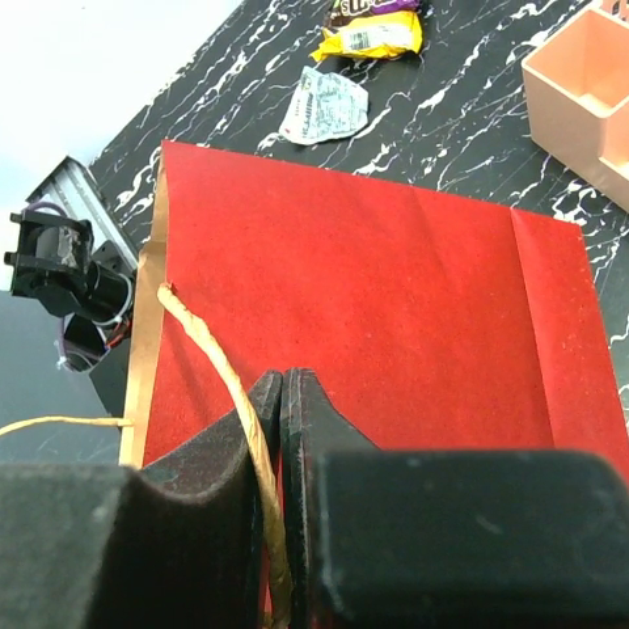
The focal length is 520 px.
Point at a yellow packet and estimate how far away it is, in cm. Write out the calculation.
Pixel: (388, 36)
Opposite edges: (319, 46), (421, 30)
Apparent size = sqrt((421 - 319)^2 + (46 - 30)^2) = 103 px
Actual size: about 11.1 cm
Distance = focal length * actual size / apparent size = 520 * 11.1 / 103 = 56.0 cm
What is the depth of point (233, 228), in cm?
19.8
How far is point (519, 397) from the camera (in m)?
0.25
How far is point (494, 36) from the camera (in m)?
0.51
